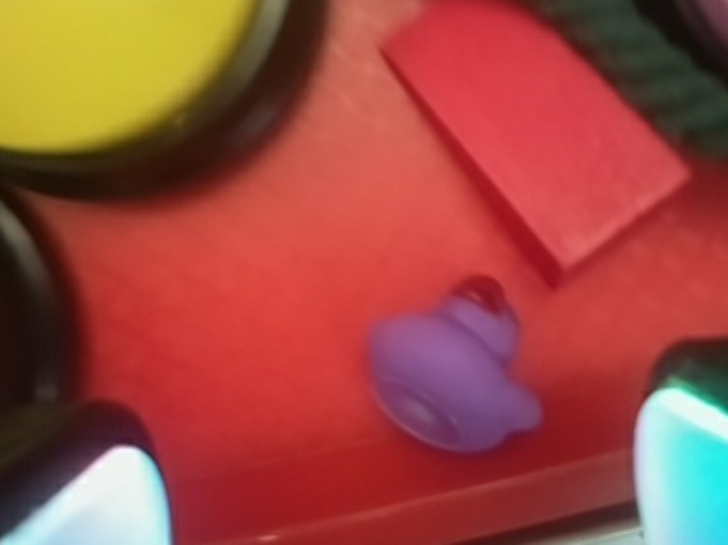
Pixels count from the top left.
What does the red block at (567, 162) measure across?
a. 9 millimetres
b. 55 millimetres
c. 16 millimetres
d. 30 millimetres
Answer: d
